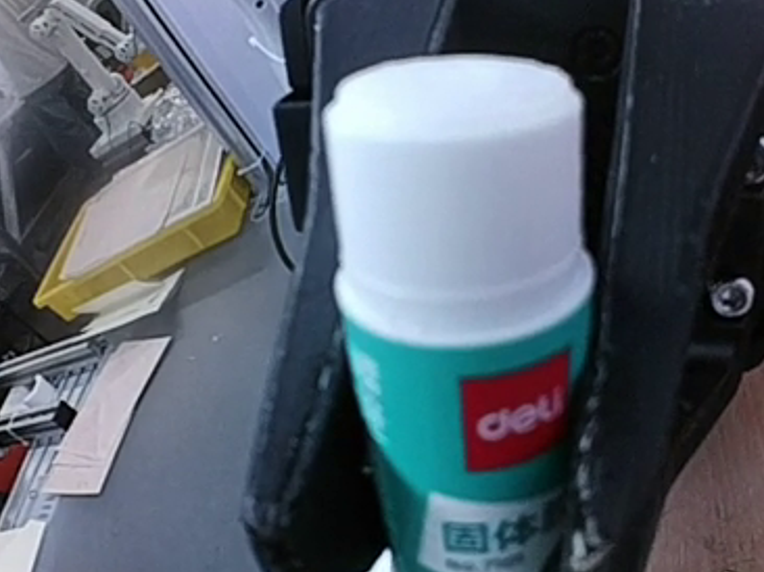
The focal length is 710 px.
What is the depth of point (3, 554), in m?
0.614
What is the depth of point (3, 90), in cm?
306.1
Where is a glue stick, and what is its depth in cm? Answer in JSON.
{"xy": [456, 151], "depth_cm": 4.2}
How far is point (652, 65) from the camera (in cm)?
7.5
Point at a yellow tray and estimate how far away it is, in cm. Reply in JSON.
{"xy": [220, 220], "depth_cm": 81.9}
